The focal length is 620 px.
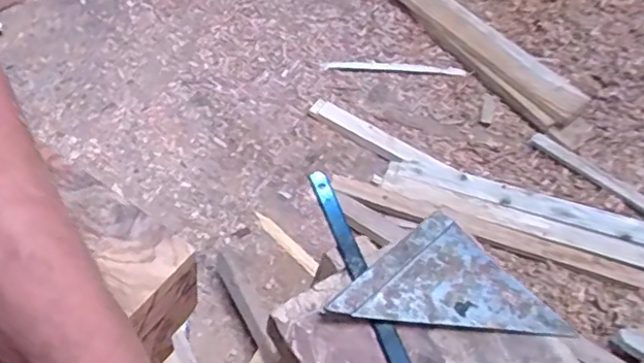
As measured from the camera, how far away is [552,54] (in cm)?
158.1

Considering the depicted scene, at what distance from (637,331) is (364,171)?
24.28 inches

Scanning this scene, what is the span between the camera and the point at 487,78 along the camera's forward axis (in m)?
1.534

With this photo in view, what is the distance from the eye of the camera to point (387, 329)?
523 mm

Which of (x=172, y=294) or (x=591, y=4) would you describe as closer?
(x=172, y=294)

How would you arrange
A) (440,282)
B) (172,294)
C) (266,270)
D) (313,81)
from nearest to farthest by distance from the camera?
1. (172,294)
2. (440,282)
3. (266,270)
4. (313,81)

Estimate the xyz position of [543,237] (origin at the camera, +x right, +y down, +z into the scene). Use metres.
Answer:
(0.450, 0.114, 1.264)

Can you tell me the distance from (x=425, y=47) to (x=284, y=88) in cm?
40.0

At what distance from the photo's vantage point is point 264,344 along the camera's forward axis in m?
1.061

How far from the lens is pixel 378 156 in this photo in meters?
1.400

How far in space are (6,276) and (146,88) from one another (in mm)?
1241

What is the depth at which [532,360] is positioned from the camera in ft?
1.746

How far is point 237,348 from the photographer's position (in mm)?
1128

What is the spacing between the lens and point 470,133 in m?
1.477

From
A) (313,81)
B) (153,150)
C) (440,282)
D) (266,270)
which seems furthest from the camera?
(313,81)

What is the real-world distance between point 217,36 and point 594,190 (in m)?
0.980

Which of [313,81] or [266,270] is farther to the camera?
[313,81]

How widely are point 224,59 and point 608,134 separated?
3.095 feet

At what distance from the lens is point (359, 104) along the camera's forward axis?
1521 mm

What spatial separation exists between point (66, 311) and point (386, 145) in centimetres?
116.7

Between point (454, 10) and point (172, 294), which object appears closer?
point (172, 294)

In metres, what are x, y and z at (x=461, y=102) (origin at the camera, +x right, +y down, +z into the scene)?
(0.347, -0.196, 1.545)

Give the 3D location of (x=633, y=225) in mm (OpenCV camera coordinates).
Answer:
(615, 87, 1230)
